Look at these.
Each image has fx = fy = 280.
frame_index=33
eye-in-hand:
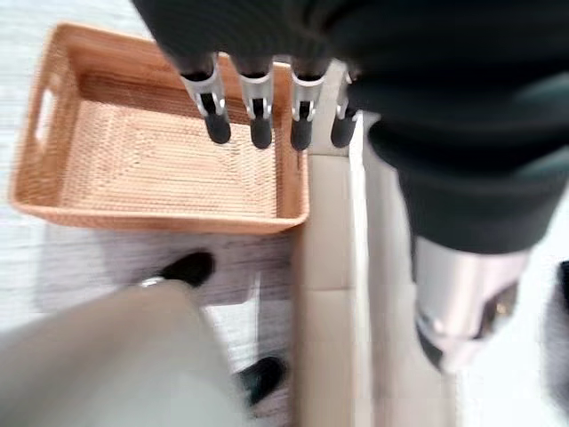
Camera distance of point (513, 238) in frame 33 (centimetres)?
Around 8.7 cm.
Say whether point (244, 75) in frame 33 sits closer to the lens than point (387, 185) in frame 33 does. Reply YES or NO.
YES
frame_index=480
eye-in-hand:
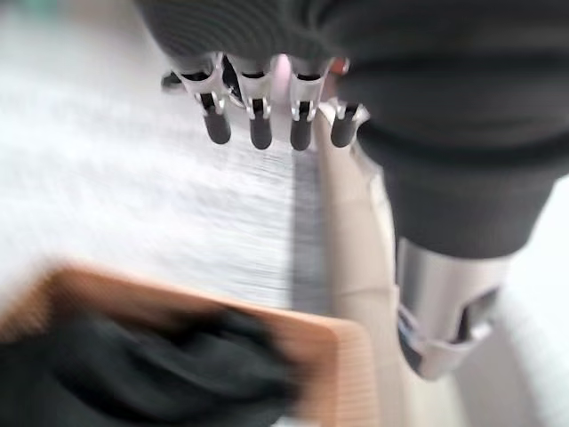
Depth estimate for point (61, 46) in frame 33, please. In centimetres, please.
Maybe 42.7 cm.
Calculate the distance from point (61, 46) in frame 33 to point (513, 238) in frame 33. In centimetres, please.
Looks like 61.3 cm.
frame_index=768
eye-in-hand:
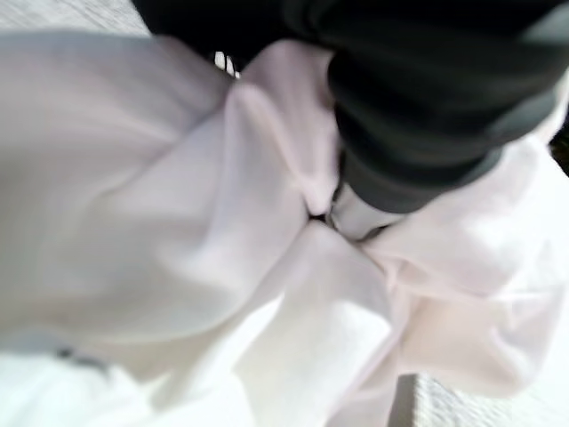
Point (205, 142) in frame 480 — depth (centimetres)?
It's roughly 68.7 cm from the lens.
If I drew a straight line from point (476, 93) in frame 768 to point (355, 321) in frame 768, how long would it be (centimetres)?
It's about 6.6 cm.
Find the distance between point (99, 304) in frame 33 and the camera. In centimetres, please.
Around 23.1 cm.
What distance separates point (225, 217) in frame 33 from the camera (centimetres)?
It's about 39.6 cm away.
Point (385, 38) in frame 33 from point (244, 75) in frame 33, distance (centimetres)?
Approximately 8.9 cm.
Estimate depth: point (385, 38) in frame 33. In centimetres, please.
Somewhere near 5.5 cm.
